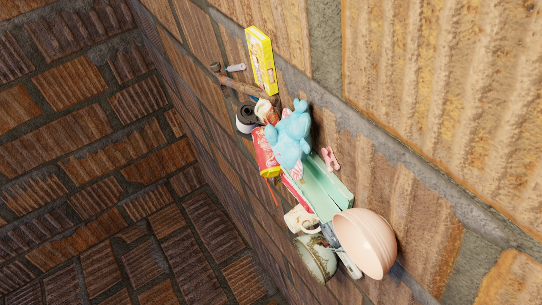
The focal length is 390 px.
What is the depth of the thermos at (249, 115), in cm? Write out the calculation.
Opposite edges: (249, 100), (249, 134)
Real size across the line of sight ≈ 9.4 cm
Size in pixels = 134 - 100 = 34 px
Depth = focal length · real size / size in pixels = 390 · 9.4 / 34 = 107.8 cm
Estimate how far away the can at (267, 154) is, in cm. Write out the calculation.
Opposite edges: (256, 127), (272, 177)
Real size across the line of sight ≈ 13.4 cm
Size in pixels = √((272 - 256)² + (177 - 127)²) = 52 px
Depth = focal length · real size / size in pixels = 390 · 13.4 / 52 = 100.5 cm
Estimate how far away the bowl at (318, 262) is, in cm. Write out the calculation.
Opposite edges: (302, 234), (329, 279)
Real size across the line of sight ≈ 15.5 cm
Size in pixels = √((329 - 302)² + (279 - 234)²) = 52 px
Depth = focal length · real size / size in pixels = 390 · 15.5 / 52 = 116.2 cm
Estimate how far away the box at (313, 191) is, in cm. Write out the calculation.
Opposite edges: (306, 155), (345, 210)
Real size across the line of sight ≈ 15.6 cm
Size in pixels = √((345 - 306)² + (210 - 155)²) = 67 px
Depth = focal length · real size / size in pixels = 390 · 15.6 / 67 = 90.8 cm
